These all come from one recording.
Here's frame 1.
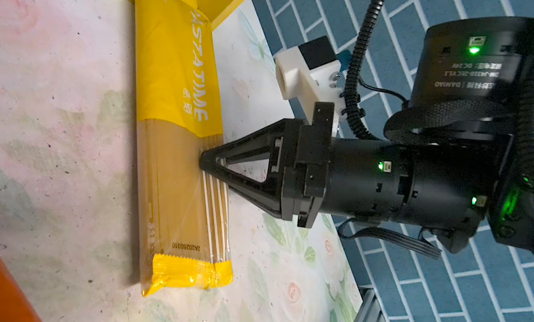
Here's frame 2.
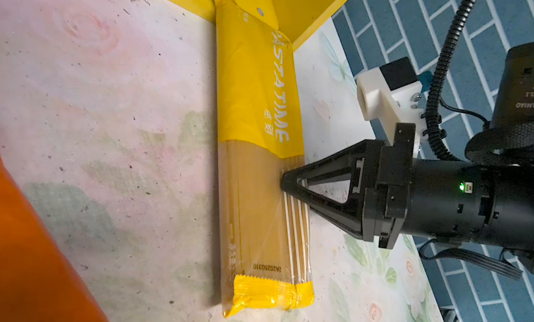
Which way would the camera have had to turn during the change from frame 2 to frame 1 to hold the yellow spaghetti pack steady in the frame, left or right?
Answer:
Left
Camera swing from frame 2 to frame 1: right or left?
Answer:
Right
